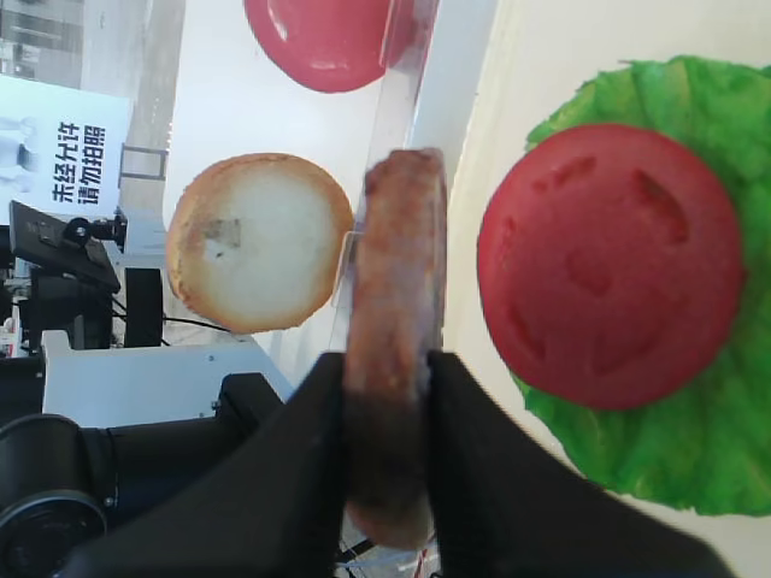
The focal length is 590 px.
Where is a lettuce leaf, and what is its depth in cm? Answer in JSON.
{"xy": [694, 448], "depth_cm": 14.9}
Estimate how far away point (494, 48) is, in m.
0.245
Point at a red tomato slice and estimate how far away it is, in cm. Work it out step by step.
Position in the image: (611, 271)
Opposite edges: (610, 125), (610, 408)
Size in pixels = 408 - 125 = 283 px
Physical size: about 7.7 cm
Depth = focal length * physical size / size in pixels = 590 * 7.7 / 283 = 16.1 cm
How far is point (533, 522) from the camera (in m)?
0.062
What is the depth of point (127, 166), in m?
3.106
